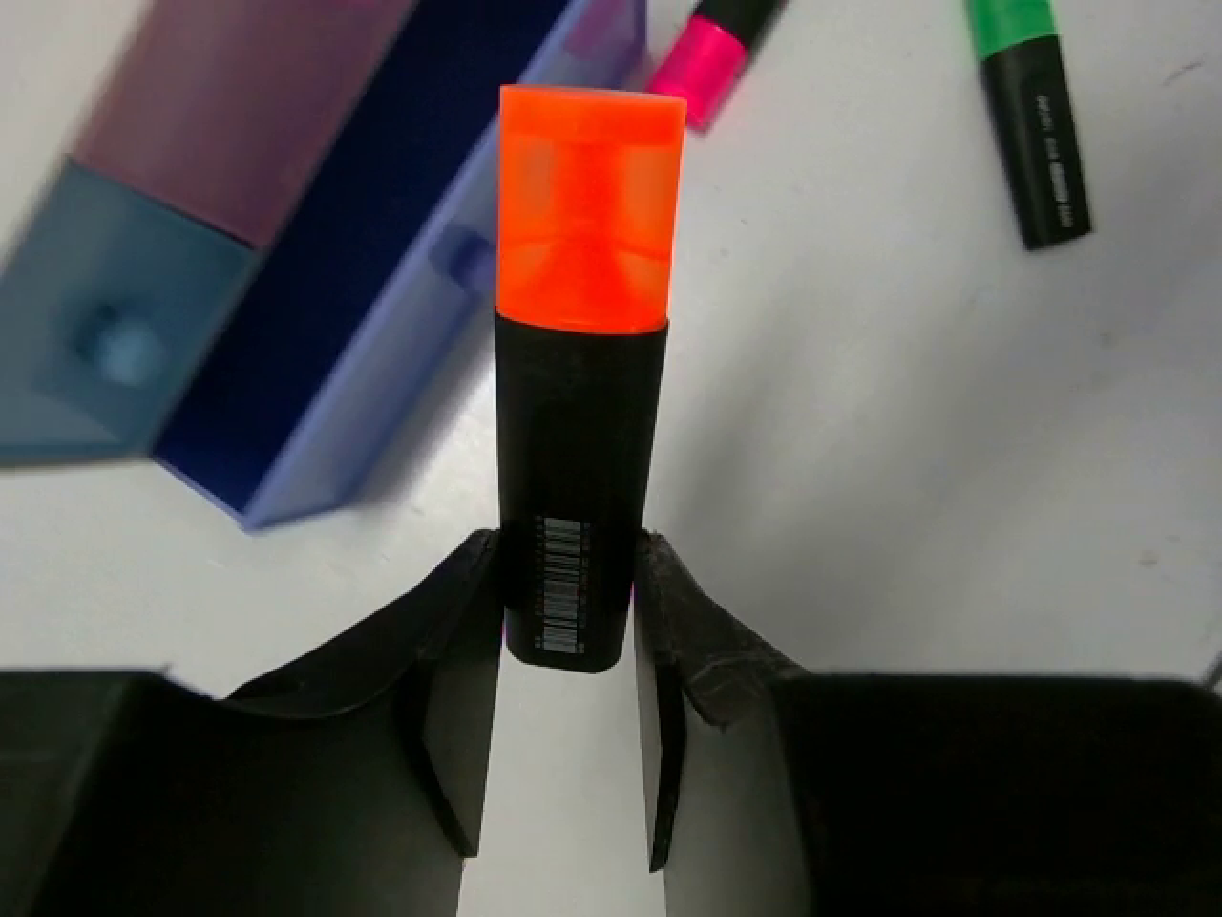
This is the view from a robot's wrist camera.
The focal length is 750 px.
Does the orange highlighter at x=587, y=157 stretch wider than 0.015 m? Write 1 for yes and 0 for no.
1
